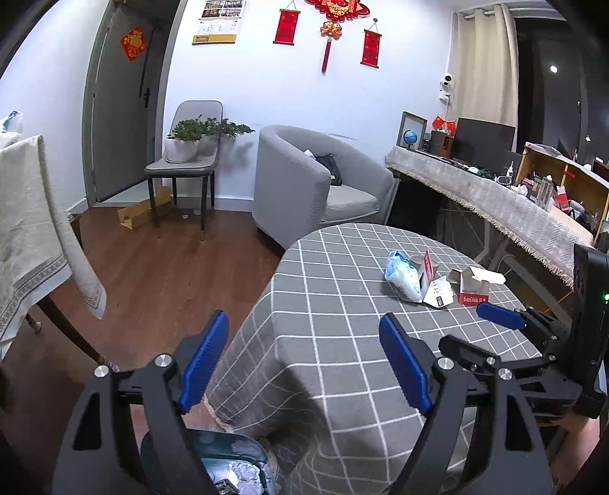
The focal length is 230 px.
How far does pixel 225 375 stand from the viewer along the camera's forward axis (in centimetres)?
33.1

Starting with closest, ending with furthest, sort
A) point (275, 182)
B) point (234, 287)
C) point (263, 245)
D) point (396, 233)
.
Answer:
point (396, 233) → point (234, 287) → point (275, 182) → point (263, 245)

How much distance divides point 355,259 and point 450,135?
1.808 metres

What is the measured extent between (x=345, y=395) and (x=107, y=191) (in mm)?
2554

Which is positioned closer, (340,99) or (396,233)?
(396,233)

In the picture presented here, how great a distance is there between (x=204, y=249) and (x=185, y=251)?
0.110 m

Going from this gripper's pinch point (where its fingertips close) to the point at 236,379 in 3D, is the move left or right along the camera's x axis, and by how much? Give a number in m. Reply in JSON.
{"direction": "left", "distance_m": 0.101}

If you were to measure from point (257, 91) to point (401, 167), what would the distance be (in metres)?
1.152

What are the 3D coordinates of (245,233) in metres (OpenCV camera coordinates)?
(-0.360, -0.118, 1.449)

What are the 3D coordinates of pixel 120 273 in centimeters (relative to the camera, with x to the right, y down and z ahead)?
(-91.1, 10.8, 90.6)

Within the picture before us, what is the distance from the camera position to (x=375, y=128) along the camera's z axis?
1534 millimetres

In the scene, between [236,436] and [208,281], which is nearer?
[236,436]

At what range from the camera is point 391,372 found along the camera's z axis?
0.189m

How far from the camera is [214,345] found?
0.096 metres

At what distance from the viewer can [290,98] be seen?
1354mm

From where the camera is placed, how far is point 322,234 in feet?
1.351

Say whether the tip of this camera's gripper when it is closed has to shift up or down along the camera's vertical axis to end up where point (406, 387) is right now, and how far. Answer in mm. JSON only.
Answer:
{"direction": "down", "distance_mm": 20}

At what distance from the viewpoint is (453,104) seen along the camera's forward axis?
4.454 feet

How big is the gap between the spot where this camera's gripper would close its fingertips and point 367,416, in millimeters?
112

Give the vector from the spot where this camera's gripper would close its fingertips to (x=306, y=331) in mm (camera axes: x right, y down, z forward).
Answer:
(4, 44, 93)

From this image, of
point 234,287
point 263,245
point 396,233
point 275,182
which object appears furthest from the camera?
point 263,245

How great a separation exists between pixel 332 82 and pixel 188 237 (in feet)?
4.663

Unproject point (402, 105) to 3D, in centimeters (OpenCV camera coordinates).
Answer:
(78.3, -114.7, 143.9)

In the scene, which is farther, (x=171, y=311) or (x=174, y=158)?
(x=174, y=158)

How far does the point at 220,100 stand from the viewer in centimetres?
128.5

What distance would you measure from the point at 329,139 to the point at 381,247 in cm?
127.9

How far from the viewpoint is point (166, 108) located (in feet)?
4.029
